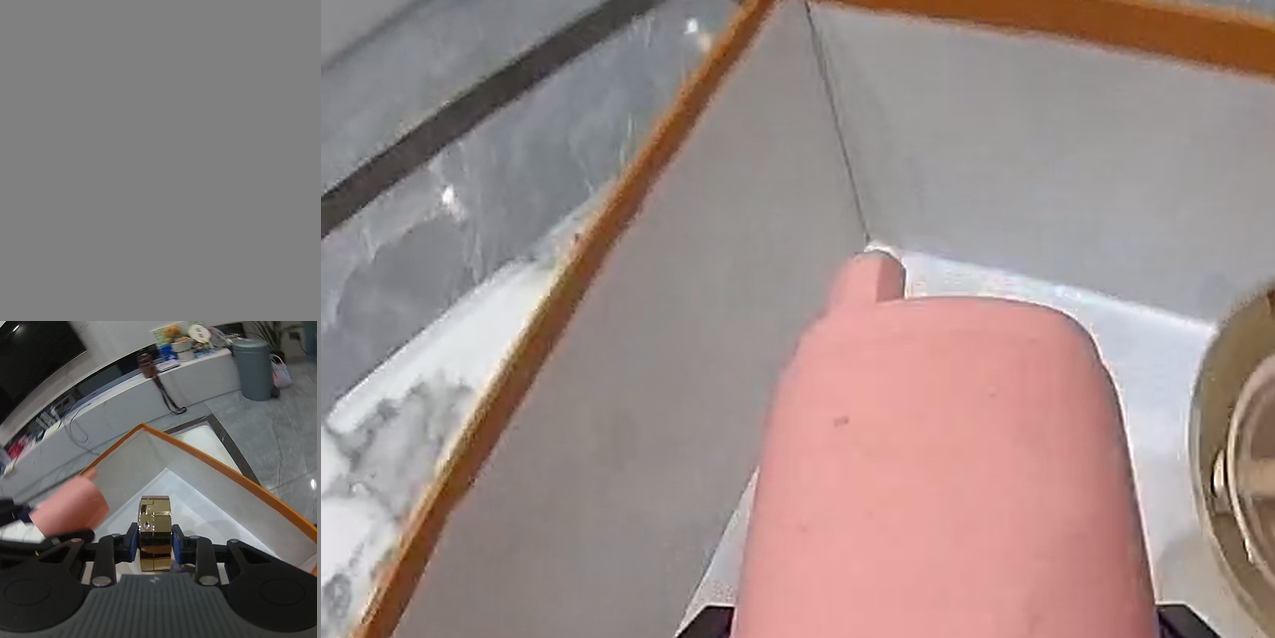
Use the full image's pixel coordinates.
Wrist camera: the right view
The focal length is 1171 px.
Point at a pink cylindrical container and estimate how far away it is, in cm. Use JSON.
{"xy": [946, 562], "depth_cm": 11.9}
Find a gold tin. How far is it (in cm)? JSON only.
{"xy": [1261, 552], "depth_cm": 20.4}
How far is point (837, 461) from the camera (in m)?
0.131
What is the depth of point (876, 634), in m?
0.114
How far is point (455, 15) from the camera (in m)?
1.117
